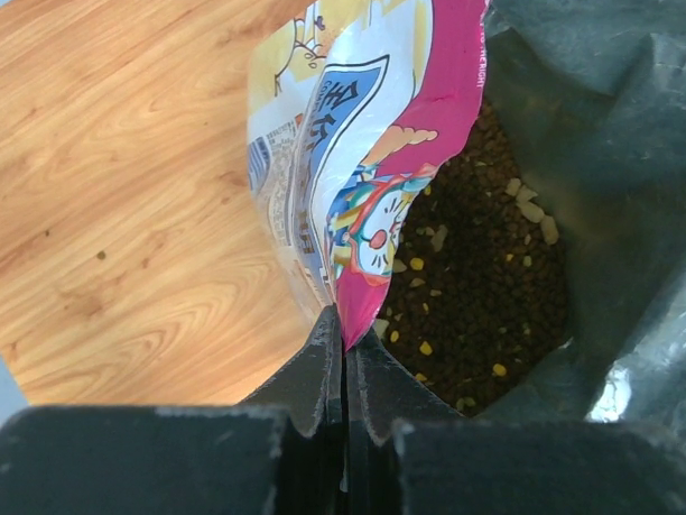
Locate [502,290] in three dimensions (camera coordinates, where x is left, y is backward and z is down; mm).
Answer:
(-123, -371, 25)

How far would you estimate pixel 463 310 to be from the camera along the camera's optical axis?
0.373 meters

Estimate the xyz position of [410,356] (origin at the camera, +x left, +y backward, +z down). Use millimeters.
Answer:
(-51, -363, 74)

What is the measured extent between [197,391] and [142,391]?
54 mm

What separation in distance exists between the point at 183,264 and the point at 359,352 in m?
0.376

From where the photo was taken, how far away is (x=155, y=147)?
1.450ft

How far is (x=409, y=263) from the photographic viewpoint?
15.07 inches

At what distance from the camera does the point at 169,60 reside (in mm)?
434

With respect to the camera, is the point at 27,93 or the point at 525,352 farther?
the point at 27,93

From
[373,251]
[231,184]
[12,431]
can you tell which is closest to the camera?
[12,431]

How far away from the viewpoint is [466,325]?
14.53 inches

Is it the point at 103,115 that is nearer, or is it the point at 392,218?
the point at 392,218

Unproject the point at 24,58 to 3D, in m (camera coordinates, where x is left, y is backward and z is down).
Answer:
(0.293, -0.445, -0.182)

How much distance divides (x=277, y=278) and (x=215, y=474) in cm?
41.4

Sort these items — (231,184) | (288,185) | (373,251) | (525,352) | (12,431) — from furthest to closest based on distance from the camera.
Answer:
(231,184) → (525,352) → (288,185) → (373,251) → (12,431)

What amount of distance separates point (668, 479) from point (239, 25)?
0.466m

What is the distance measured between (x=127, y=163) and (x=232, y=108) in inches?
4.35

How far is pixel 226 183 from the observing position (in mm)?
440

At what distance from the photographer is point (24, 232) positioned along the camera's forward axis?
0.459 m

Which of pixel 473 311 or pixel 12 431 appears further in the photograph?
pixel 473 311

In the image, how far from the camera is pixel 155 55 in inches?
17.12

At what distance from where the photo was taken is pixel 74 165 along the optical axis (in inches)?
17.70

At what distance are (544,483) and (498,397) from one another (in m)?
0.349
